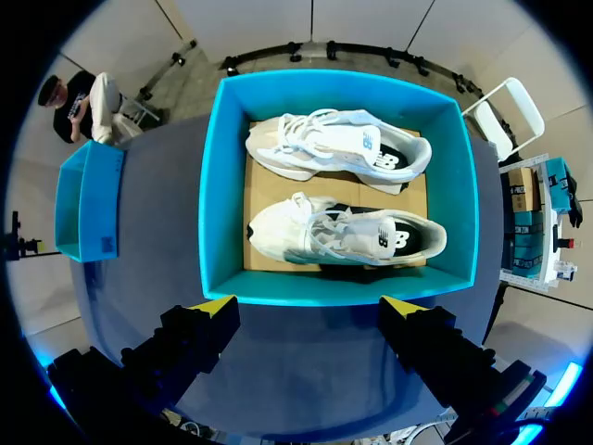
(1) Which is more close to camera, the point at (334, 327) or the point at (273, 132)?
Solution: Of the point at (334, 327) and the point at (273, 132), nearest the camera position is the point at (273, 132).
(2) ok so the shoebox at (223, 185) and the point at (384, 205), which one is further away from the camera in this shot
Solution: In this photo, of the shoebox at (223, 185) and the point at (384, 205), the more distant one is the point at (384, 205).
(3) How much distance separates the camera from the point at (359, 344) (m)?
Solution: The point at (359, 344) lies at roughly 0.344 metres from the camera.
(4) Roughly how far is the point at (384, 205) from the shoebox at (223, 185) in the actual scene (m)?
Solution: The 3D distance between the point at (384, 205) and the shoebox at (223, 185) comes to 0.272 metres.
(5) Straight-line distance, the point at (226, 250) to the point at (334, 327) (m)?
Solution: Taking depth into account, the point at (226, 250) and the point at (334, 327) are 0.248 metres apart.
